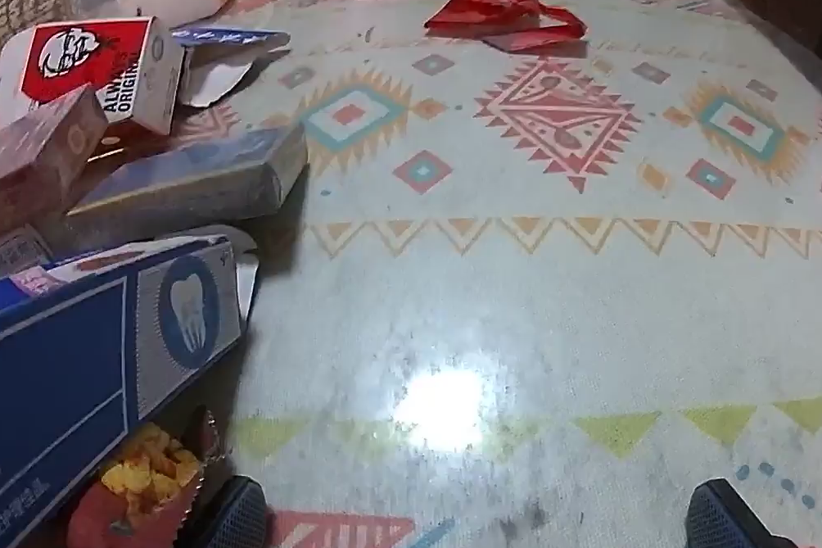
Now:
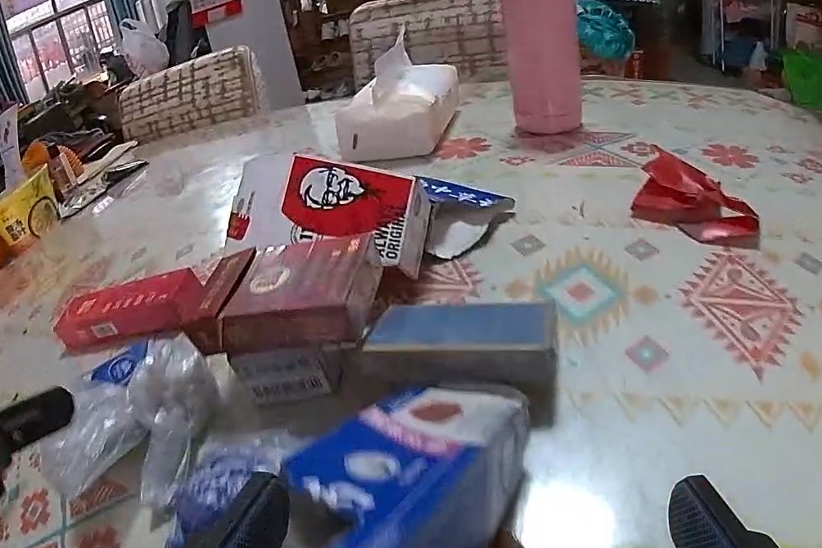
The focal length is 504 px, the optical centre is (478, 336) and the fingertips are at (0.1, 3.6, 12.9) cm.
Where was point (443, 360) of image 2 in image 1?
[149, 206]
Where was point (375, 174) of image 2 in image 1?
[112, 24]
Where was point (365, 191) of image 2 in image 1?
[100, 44]
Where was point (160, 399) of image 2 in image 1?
out of view
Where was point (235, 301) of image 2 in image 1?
out of view
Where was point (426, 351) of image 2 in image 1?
[128, 199]
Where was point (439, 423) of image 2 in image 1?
[94, 269]
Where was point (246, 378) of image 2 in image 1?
out of view
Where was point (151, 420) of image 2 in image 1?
out of view
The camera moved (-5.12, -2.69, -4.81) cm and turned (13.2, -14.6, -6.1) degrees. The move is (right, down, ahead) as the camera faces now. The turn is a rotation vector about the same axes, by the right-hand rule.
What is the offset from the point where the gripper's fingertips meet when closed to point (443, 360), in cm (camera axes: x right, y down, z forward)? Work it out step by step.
In image 1: (149, 206)
Lens distortion: too large to triangulate
Depth by eye ~ 21.1 cm
Right of the camera = (x - centre x) * depth / focal length = (443 - 478) * 21.1 / 504 = -1.5 cm
Down from the camera = (y - centre y) * depth / focal length = (360 - 336) * 21.1 / 504 = 1.0 cm
From the fingertips = (right, down, depth) - fingertips = (-1.5, 1.0, 21.1) - (0.1, 3.6, 12.9) = (-1.6, -2.6, 8.2) cm
If I closed now, would that point be between the fingertips? no
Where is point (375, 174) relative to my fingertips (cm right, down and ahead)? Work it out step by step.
In image 1: (112, 24)
Lens distortion: too large to triangulate
Depth by eye ~ 26.8 cm
Right of the camera ~ -5.8 cm
Down from the camera ~ -9.1 cm
From the fingertips = (right, down, depth) - fingertips = (-5.8, -9.1, 26.8) - (0.1, 3.6, 12.9) = (-5.9, -12.7, 13.9) cm
If I closed now, would that point be between the fingertips? no
